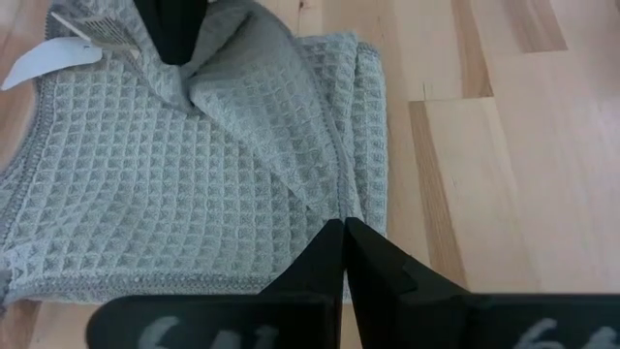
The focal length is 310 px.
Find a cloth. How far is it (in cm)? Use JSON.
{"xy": [188, 166], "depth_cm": 14.8}
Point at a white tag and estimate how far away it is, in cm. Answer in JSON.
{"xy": [63, 52], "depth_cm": 16.3}
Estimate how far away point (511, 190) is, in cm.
14.3
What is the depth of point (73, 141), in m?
0.153
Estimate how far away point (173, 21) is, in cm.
12.3
